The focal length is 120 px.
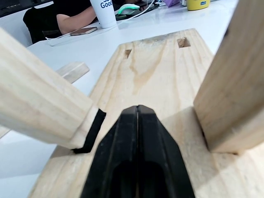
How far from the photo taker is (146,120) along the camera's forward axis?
0.246 feet

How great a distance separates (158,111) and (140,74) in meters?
0.061

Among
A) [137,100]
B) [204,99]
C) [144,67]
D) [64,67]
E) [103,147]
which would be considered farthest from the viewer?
[64,67]

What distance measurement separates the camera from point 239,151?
0.070m

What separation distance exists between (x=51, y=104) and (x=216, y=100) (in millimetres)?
91

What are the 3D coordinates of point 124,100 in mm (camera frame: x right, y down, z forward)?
(-8, -4, 119)

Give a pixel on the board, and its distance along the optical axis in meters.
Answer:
(156, 69), 0.142 meters

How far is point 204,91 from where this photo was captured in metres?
0.082

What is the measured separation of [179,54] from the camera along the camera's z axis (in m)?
0.152

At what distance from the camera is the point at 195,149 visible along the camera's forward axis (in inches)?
2.99

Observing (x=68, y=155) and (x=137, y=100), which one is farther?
(x=137, y=100)

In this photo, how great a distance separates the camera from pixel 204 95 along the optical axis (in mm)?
82

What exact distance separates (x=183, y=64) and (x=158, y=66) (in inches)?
1.07

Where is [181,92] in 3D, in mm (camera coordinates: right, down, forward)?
(43, -11, 111)

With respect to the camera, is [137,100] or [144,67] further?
[144,67]

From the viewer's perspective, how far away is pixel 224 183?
62 mm

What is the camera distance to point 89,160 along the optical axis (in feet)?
0.269
